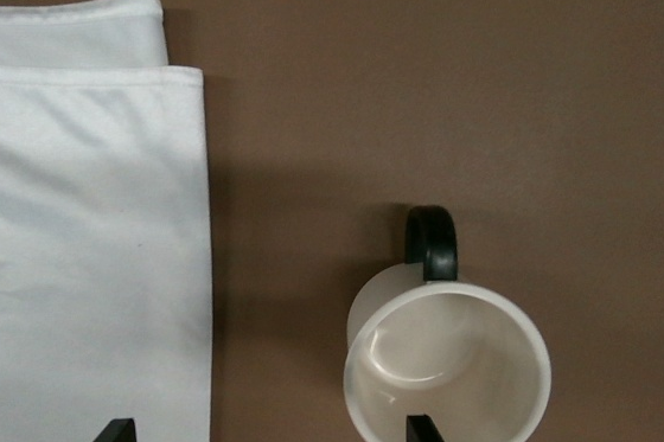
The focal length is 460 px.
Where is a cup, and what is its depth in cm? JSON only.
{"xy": [440, 348], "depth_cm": 29.3}
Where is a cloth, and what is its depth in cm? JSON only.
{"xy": [66, 305], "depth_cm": 30.5}
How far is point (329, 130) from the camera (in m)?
0.28
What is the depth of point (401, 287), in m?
0.22
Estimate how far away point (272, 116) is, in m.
0.28
